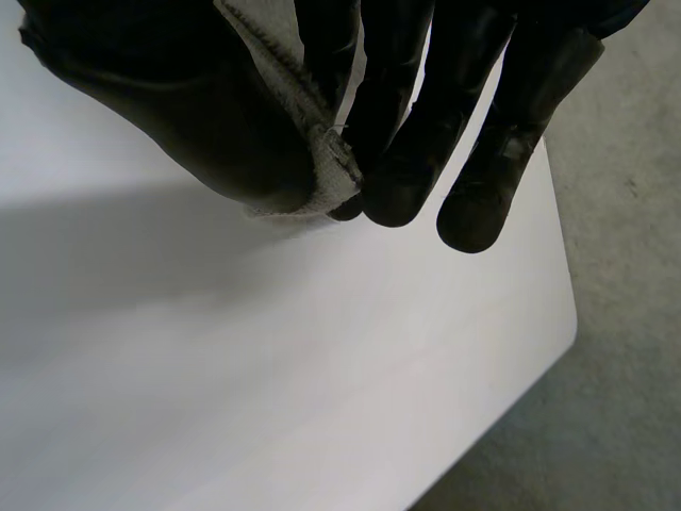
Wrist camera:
Estimate the extra distance from the camera to the spot at pixel (x=632, y=455) compared with the spot at pixel (x=410, y=457).
a) 615 millimeters
b) 310 millimeters

b

Ranking the spot at pixel (x=663, y=51) and the spot at pixel (x=136, y=349) by distance from the camera, which comes out farther?
a) the spot at pixel (x=663, y=51)
b) the spot at pixel (x=136, y=349)

a

How far into the scene is the spot at pixel (x=499, y=273), counting from the camera?
a) 201 millimeters
b) 531 millimeters
c) 327 millimeters

b

How far into the scene is the spot at pixel (x=381, y=402), counting from the camera?
a) 363 millimeters
b) 92 millimeters
c) 183 millimeters
d) 46 millimeters

a

What distance separates the spot at pixel (x=215, y=281) from the camera?
a) 780 millimeters
b) 260 millimeters
c) 450 millimeters
d) 150 millimeters

b

What's the 3D distance the spot at pixel (x=663, y=51) to the spot at pixel (x=410, y=457)?
a) 427 millimeters
b) 904 millimeters
c) 621 millimeters

c

